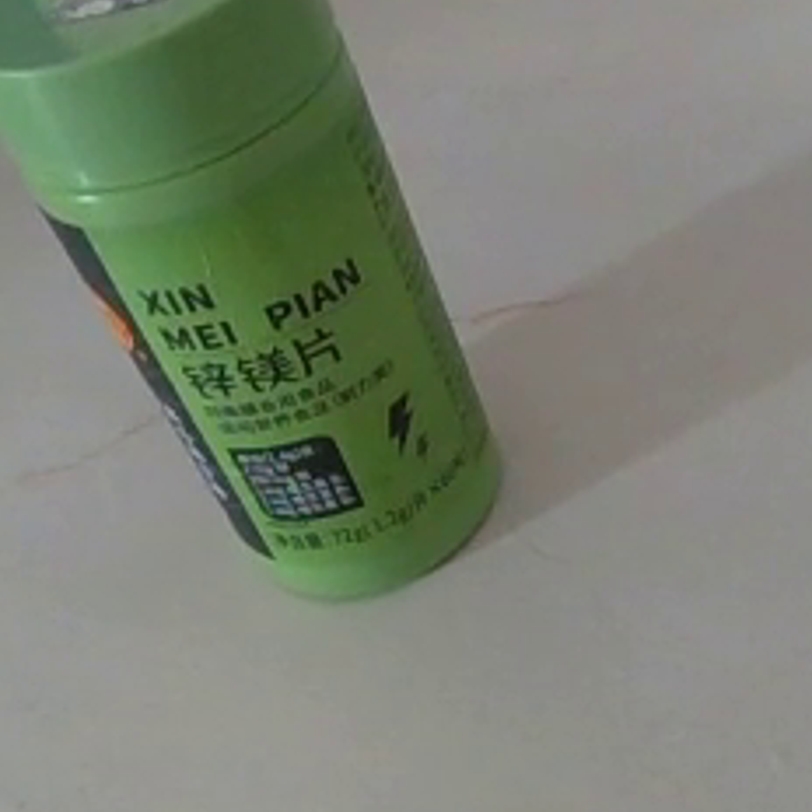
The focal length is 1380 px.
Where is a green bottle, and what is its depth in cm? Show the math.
Position in the image: (250, 257)
Edge pixels: (108, 319), (393, 176)
Size in the image = sqrt((393 - 108)**2 + (319 - 176)**2) = 319 px
True size ~ 4.6 cm
Distance from the camera = focal length * true size / size in the image = 1380 * 4.6 / 319 = 19.9 cm
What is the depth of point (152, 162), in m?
0.178
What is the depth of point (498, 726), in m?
0.215
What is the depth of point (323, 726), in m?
0.223
